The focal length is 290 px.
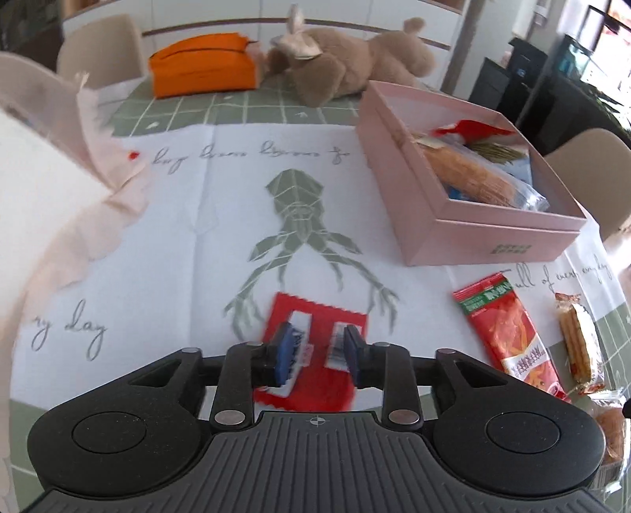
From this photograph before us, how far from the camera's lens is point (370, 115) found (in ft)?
0.896

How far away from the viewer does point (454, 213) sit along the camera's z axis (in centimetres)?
17.2

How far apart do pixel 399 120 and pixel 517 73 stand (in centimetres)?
216.9

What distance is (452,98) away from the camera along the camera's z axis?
0.950 feet

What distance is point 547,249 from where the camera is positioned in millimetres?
222

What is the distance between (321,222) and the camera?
0.230 metres

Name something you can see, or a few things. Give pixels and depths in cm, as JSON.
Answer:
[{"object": "brown plush toy", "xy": [355, 67], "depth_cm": 31.6}, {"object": "orange pouch", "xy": [203, 63], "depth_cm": 30.8}, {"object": "box", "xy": [493, 237], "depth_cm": 19.4}]

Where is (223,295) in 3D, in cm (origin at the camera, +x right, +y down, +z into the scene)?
(-6.0, 2.3, 18.5)

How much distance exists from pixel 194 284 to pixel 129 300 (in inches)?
1.95

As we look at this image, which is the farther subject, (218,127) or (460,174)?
(218,127)

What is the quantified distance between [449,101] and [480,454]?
0.363 meters

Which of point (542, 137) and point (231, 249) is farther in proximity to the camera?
point (542, 137)

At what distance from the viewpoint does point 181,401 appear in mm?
64

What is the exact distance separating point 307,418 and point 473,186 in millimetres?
236

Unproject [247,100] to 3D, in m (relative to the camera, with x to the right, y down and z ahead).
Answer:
(-0.090, -0.212, 0.342)

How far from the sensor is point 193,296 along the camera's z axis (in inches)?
7.14

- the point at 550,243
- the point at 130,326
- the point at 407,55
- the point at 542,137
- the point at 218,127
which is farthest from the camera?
the point at 542,137

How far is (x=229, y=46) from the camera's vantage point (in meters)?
0.310
